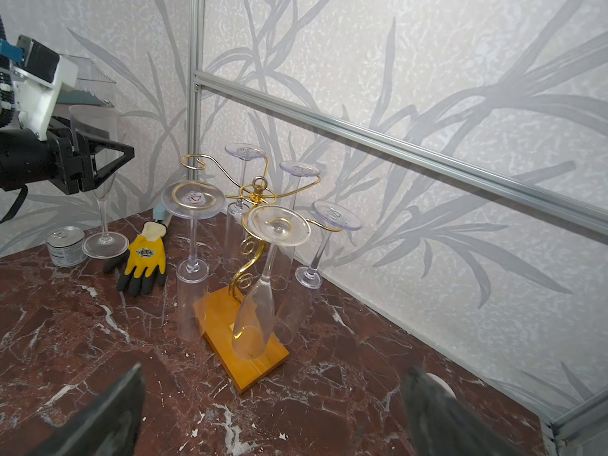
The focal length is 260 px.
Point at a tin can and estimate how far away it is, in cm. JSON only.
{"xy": [64, 240], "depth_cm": 59.7}
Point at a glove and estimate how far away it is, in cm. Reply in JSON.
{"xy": [146, 267], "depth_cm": 62.9}
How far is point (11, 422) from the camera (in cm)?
37.7
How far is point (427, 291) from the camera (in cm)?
64.7
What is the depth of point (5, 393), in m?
0.401
